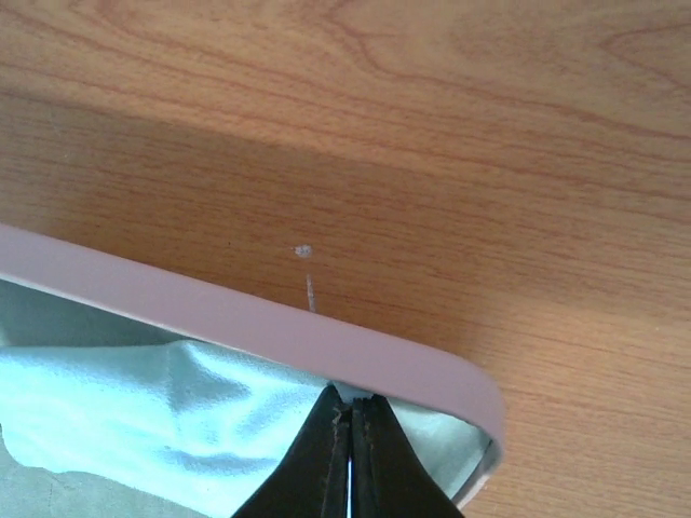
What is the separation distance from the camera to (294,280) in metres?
0.125

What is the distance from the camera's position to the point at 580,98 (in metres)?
0.102

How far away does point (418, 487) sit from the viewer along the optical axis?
0.055 metres

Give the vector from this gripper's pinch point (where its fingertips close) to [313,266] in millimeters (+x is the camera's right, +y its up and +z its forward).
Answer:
(-11, 30, 27)

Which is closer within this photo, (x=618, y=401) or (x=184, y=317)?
(x=184, y=317)

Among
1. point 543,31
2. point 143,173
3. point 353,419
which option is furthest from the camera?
point 143,173

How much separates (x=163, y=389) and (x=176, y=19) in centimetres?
9.8

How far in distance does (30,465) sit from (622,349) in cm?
18.0

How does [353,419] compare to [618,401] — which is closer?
[353,419]

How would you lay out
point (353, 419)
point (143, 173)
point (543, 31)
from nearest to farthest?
point (353, 419), point (543, 31), point (143, 173)

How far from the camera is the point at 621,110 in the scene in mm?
101

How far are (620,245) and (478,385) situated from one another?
5.6 centimetres

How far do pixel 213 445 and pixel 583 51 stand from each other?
5.29 inches

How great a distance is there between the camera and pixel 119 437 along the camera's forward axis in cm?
11.4

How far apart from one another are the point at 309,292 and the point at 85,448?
79mm

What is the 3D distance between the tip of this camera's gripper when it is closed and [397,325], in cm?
3.2

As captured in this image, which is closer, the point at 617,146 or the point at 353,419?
the point at 353,419

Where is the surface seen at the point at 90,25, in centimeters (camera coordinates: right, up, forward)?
(-7.3, 6.6, 11.9)

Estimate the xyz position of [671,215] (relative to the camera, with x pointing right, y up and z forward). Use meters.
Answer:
(0.081, 0.010, 0.104)

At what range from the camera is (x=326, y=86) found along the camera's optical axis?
0.366 ft

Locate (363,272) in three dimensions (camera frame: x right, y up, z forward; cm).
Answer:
(0.5, -0.4, 12.1)

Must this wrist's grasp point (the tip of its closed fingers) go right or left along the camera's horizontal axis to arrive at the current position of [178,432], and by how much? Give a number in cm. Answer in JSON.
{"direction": "left", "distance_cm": 4.4}

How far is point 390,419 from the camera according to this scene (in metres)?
0.075

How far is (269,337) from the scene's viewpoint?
0.277ft

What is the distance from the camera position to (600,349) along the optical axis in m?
0.113

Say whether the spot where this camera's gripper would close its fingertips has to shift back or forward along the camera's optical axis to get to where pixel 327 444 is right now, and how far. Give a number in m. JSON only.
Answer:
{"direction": "back", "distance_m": 0.029}

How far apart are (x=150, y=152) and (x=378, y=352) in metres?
0.090
